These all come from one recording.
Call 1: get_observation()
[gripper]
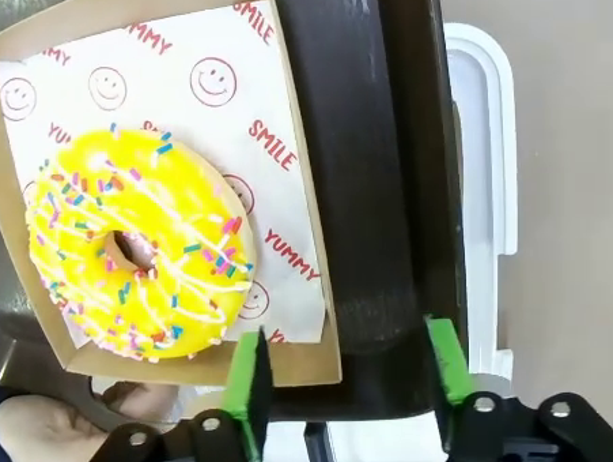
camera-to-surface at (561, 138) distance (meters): 0.349
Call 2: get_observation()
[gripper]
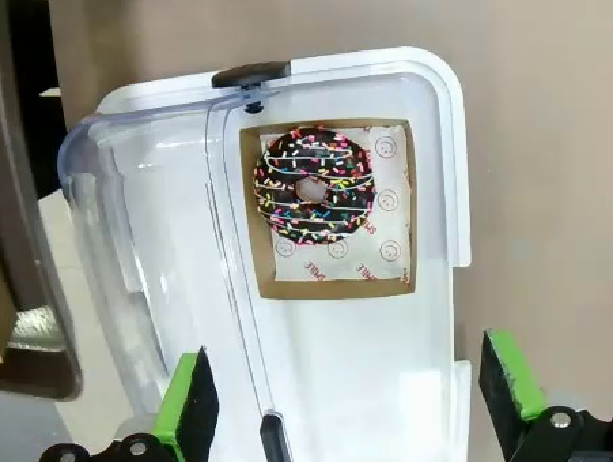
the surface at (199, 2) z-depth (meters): 0.367
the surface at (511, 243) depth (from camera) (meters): 0.407
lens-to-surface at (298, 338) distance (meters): 0.455
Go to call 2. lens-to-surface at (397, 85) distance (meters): 0.353
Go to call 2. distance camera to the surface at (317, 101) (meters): 0.363
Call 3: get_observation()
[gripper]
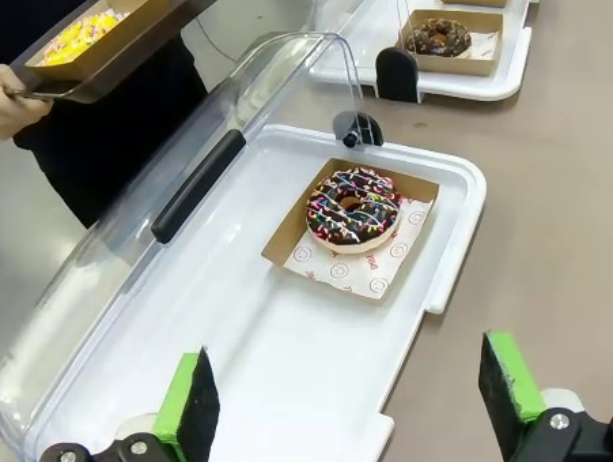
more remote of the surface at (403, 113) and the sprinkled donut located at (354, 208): surface at (403, 113)
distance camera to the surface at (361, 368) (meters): 0.404
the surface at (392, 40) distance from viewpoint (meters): 0.699
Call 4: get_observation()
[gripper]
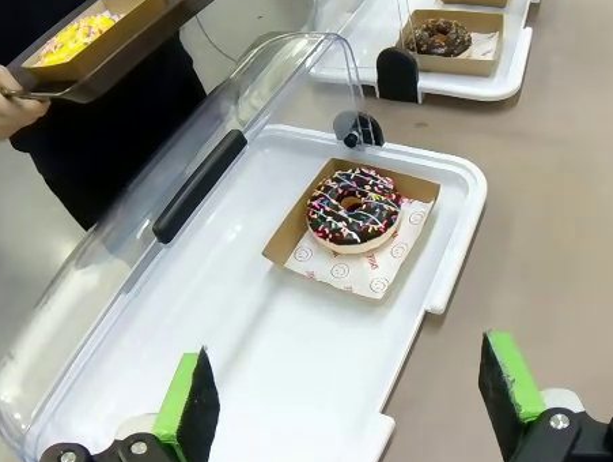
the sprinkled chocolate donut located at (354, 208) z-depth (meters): 0.474
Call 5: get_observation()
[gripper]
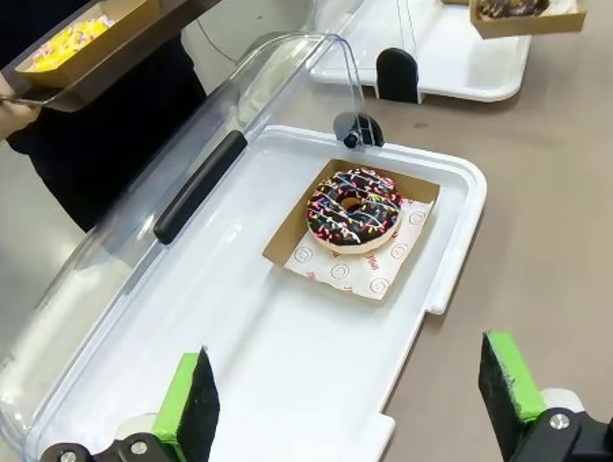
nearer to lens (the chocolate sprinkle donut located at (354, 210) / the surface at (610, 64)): chocolate sprinkle donut located at (354, 210)
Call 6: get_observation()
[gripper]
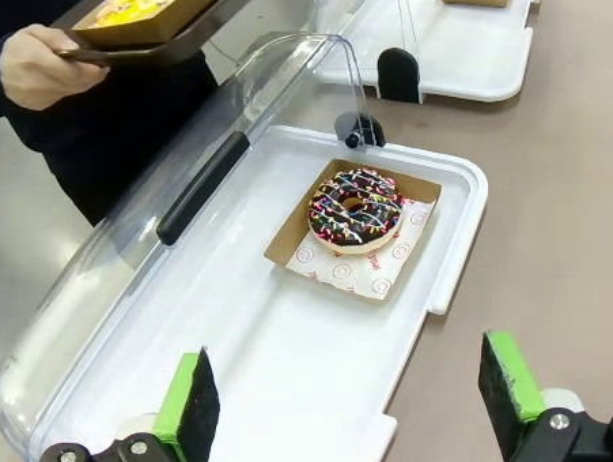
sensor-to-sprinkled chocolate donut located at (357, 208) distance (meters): 0.477
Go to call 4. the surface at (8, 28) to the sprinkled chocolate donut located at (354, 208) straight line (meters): 0.499
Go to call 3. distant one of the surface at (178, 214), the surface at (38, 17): surface at (38, 17)
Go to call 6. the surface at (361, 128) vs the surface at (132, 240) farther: surface at (361, 128)
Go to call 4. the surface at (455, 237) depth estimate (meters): 0.442
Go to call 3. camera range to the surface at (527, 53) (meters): 0.628
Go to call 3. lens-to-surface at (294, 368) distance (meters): 0.421
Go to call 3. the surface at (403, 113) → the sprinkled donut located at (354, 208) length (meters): 0.192
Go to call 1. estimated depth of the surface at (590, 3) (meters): 0.303
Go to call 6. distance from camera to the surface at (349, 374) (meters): 0.407
